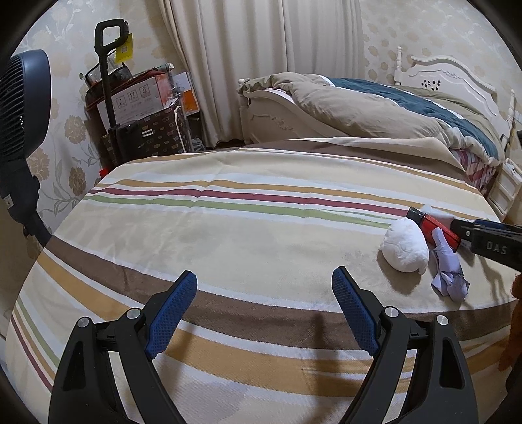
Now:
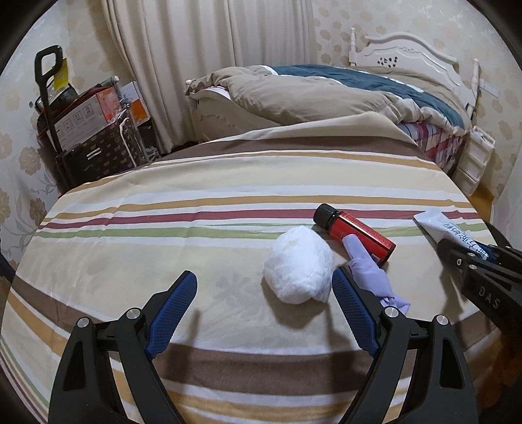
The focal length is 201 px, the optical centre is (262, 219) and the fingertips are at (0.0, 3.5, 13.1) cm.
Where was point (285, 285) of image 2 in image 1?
[408, 255]
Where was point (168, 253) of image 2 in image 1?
[287, 229]
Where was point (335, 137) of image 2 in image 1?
[406, 155]
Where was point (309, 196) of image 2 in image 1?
[397, 199]
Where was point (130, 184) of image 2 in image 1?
[220, 162]
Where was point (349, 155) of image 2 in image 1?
[417, 172]
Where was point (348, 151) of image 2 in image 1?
[416, 169]
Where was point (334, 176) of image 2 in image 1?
[410, 187]
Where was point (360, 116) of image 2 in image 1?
[424, 140]
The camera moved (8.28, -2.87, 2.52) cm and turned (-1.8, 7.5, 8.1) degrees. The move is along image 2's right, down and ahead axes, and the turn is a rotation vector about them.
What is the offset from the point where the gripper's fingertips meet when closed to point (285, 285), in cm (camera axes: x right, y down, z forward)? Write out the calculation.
Same point in image 1: (408, 255)
Lens distortion: too large to triangulate
Depth by eye ≈ 10.9 cm
Right of the camera = (x - centre x) × depth / focal length = (285 - 262) × 10.9 / 201 = 1.2 cm
Down from the camera = (y - centre y) × depth / focal length = (285 - 219) × 10.9 / 201 = 3.6 cm
From the fingertips = (right, down, depth) - fingertips = (1.2, 3.6, 10.9) - (0.0, 3.5, 13.1) = (1.2, 0.1, -2.2) cm
Between the fingers? yes
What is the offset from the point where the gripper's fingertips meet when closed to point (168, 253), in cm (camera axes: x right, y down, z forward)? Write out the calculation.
Same point in image 1: (287, 229)
Lens distortion: too large to triangulate
Depth by eye ≈ 16.1 cm
Right of the camera ≈ -8.2 cm
Down from the camera ≈ 3.0 cm
From the fingertips = (right, down, depth) - fingertips = (-8.2, 3.0, 16.1) - (0.0, 3.5, 13.1) = (-8.2, -0.5, 3.0) cm
Between the fingers? no
